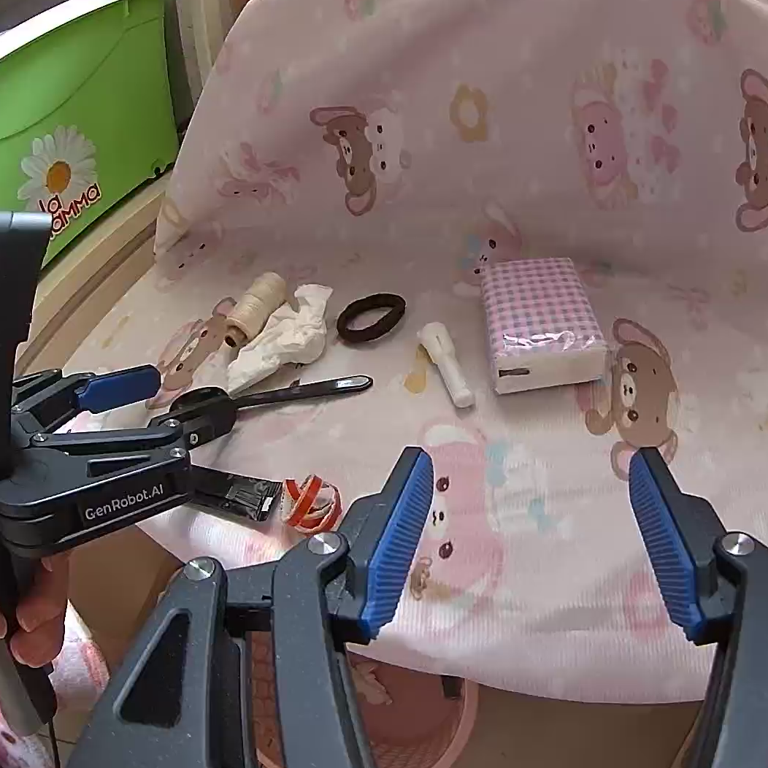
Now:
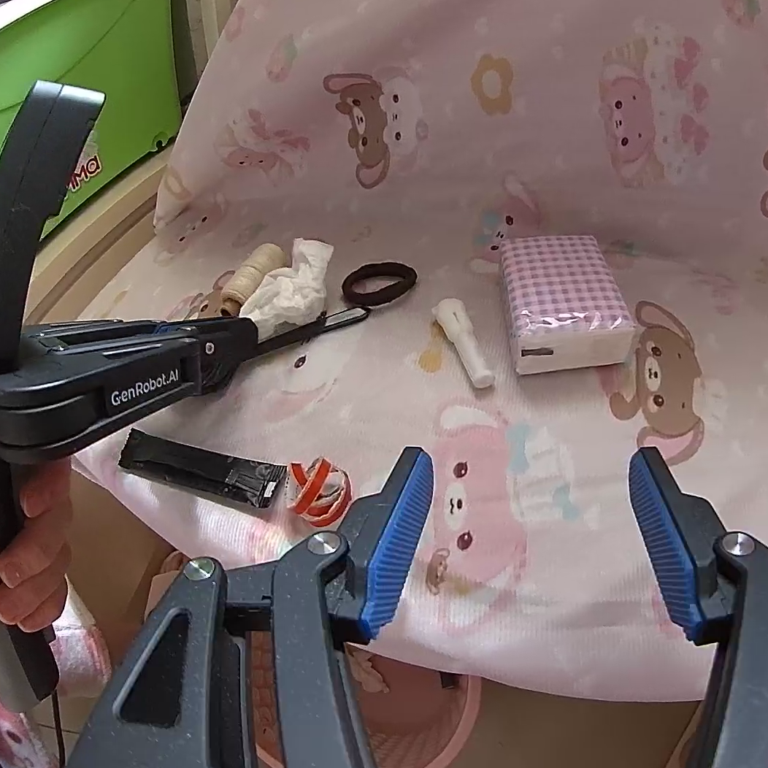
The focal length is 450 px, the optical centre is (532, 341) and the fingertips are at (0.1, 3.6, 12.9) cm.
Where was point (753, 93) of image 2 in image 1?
[723, 110]
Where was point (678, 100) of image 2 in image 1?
[648, 121]
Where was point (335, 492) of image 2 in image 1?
[326, 506]
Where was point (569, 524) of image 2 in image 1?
[543, 534]
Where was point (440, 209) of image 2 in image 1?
[424, 235]
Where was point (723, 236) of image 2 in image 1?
[698, 252]
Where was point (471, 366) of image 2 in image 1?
[453, 386]
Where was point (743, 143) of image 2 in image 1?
[714, 160]
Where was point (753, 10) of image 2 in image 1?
[720, 28]
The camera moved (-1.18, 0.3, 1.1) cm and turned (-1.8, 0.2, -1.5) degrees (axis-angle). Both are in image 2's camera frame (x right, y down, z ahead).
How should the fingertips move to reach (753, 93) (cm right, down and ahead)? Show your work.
Same point in image 1: (723, 110)
Lens distortion: too large to triangulate
Depth by eye ≈ 19.5 cm
Right of the camera ≈ 12.0 cm
Down from the camera ≈ -13.4 cm
Offset = (right, down, depth) - fingertips = (12.0, -13.4, 19.5) - (0.1, 3.6, 12.9) = (11.9, -17.0, 6.6) cm
Between the fingers? no
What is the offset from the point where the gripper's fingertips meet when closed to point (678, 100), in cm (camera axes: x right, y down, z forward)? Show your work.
Same point in image 1: (648, 121)
Lens distortion: too large to triangulate
Depth by eye ≈ 20.7 cm
Right of the camera ≈ 7.8 cm
Down from the camera ≈ -12.9 cm
Offset = (right, down, depth) - fingertips = (7.8, -12.9, 20.7) - (0.1, 3.6, 12.9) = (7.7, -16.5, 7.8) cm
Between the fingers? no
